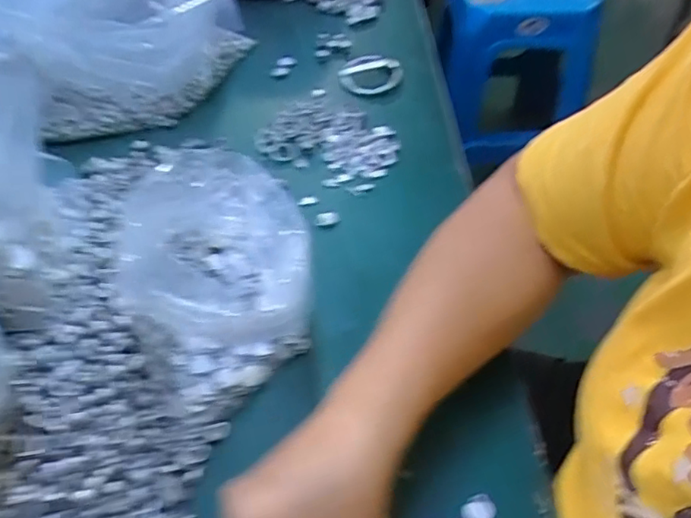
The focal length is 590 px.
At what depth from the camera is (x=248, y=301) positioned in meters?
0.415

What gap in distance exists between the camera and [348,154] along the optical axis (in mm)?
532

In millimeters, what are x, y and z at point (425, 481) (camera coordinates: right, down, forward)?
(47, 131, 348)

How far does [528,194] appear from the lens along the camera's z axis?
34.3cm

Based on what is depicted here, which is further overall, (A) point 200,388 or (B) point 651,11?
(B) point 651,11

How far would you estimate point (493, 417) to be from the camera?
1.213ft

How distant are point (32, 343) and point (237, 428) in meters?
0.136

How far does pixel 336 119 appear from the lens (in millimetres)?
555

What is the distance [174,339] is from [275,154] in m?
0.212

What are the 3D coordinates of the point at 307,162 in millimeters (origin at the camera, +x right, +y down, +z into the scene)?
(-34, -86, 531)

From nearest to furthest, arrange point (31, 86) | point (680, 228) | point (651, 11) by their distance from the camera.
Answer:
point (680, 228) → point (31, 86) → point (651, 11)

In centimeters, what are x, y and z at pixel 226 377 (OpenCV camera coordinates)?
(-7.6, 7.6, 38.1)

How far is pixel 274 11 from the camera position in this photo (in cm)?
68.0

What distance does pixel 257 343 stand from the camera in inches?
15.66

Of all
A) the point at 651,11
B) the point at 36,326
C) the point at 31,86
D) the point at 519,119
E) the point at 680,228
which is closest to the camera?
the point at 680,228

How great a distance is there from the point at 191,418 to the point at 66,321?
0.103 meters

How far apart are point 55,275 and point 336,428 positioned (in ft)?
0.731

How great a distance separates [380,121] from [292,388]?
0.908 feet

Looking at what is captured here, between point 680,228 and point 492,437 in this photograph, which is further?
point 492,437

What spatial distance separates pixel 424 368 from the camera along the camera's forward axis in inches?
12.64

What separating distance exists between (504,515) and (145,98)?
460mm

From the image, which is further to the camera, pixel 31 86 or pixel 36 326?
pixel 31 86

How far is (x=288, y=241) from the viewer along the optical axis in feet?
1.414
